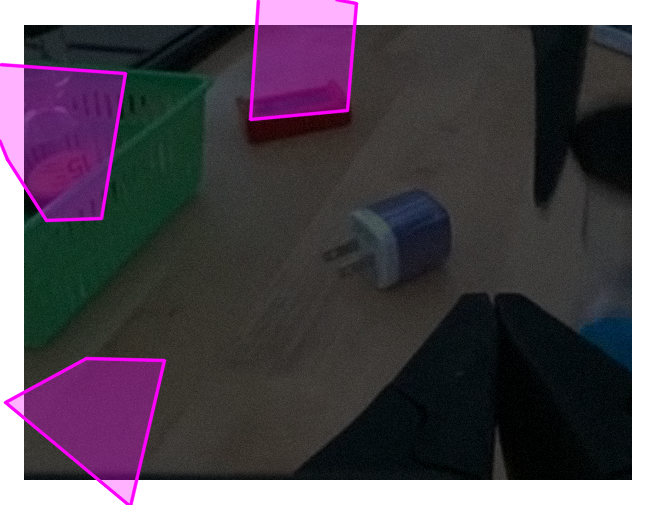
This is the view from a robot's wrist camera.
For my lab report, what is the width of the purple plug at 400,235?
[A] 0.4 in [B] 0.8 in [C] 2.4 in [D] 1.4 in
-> [D] 1.4 in
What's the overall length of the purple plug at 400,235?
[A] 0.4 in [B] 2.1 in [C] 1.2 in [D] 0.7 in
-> [B] 2.1 in
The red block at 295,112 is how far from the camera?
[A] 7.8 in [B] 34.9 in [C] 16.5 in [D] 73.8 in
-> [C] 16.5 in
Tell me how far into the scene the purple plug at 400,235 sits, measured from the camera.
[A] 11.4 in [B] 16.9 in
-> [A] 11.4 in
